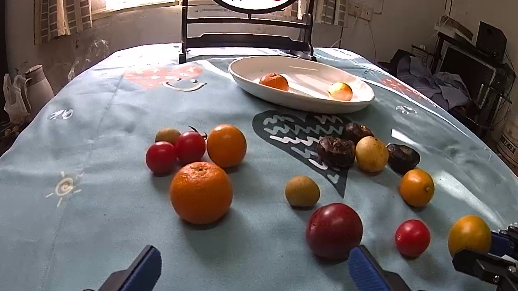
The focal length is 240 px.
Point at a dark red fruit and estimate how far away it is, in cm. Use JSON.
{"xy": [334, 231], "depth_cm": 14.0}
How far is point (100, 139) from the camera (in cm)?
24.0
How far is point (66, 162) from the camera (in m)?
0.205
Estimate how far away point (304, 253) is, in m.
0.158
